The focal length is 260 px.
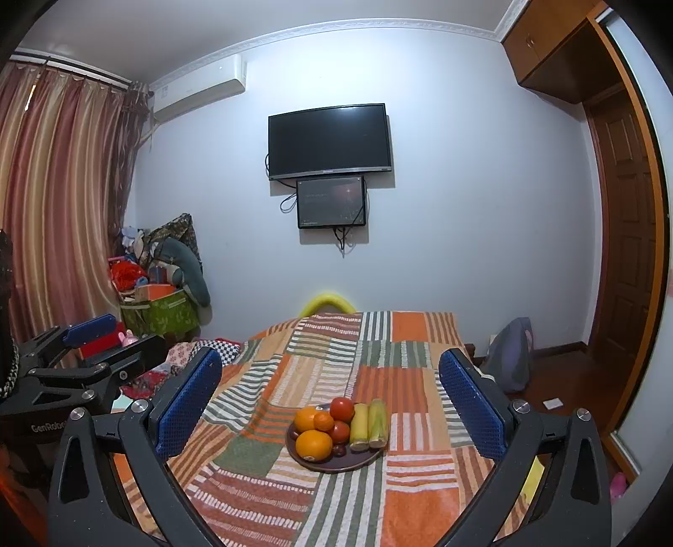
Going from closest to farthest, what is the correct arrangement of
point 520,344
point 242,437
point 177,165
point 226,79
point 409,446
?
1. point 409,446
2. point 242,437
3. point 520,344
4. point 226,79
5. point 177,165

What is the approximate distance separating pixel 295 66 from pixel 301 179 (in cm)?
90.3

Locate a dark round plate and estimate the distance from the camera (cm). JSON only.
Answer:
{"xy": [358, 463], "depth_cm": 34.7}

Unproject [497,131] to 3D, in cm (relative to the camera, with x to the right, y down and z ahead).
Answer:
(109.8, -95.7, 122.0)

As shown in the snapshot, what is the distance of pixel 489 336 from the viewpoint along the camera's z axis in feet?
4.882

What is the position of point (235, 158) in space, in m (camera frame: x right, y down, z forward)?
(-0.626, -0.812, 1.541)

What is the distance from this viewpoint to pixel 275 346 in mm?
771

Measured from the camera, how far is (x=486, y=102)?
1.188m

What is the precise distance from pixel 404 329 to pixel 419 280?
2.516 ft

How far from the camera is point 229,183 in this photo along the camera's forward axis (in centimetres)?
157.8

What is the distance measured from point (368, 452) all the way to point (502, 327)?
1.552 m

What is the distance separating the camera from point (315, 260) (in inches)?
62.44

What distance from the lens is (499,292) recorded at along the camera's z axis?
4.670 feet

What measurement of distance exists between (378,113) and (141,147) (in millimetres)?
1994

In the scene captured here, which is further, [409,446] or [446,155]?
[446,155]

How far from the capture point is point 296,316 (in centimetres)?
167.7

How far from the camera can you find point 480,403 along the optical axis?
78 millimetres

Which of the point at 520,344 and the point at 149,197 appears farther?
the point at 149,197
